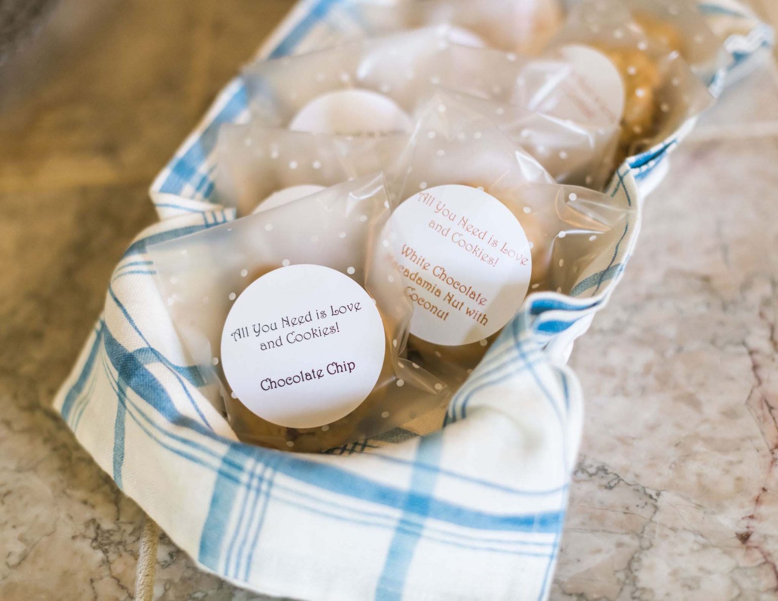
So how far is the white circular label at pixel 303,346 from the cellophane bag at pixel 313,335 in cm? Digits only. 0.6
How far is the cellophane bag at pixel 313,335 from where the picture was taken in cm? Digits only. 34.3
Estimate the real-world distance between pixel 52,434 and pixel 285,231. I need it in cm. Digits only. 13.4
